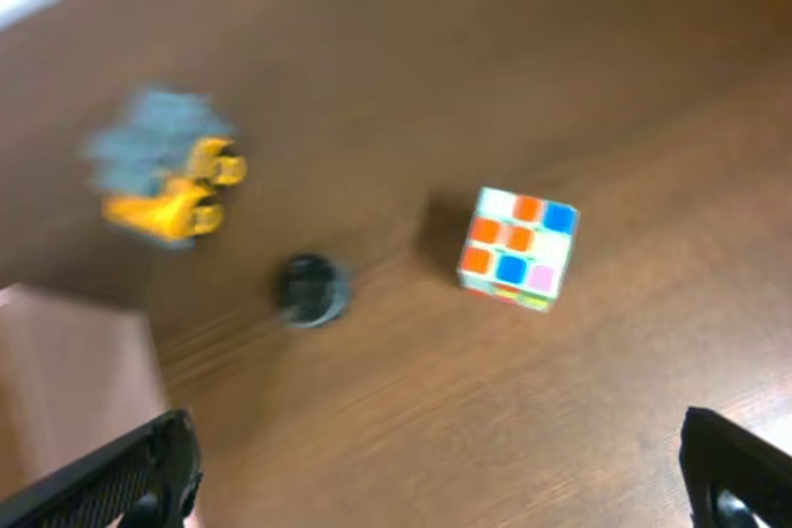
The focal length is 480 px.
> How far forward along the gripper's pointing direction does the colour cube sit relative to the gripper's fingertips in cm?
18.5 centimetres.
> L/R offset to the colour cube from the tips in cm?
5.4 centimetres right.
